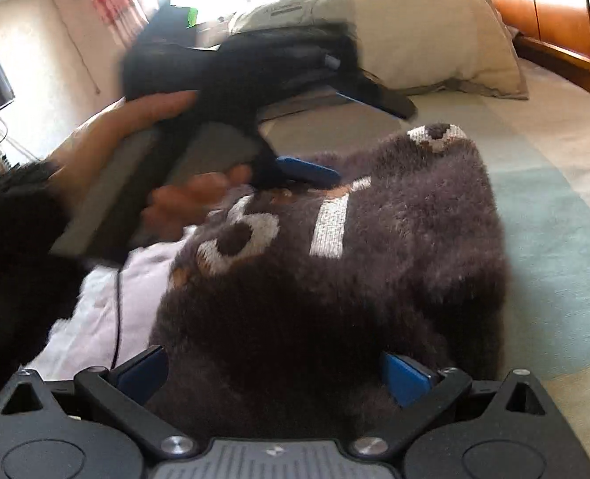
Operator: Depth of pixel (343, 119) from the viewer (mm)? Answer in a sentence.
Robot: The estimated depth of pixel (343, 119) from the camera is 621 mm.
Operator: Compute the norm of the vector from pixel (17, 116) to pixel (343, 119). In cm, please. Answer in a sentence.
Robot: The distance of pixel (17, 116) from pixel (343, 119) is about 330.8 cm.
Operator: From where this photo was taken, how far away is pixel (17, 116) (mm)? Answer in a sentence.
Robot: Along the camera's viewing axis, pixel (17, 116) is 2161 mm out.
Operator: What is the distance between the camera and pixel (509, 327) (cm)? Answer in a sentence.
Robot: In camera coordinates, pixel (509, 327) has a depth of 20.5 cm.
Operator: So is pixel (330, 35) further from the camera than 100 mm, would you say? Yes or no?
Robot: Yes.
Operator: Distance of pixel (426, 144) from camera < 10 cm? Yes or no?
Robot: No.
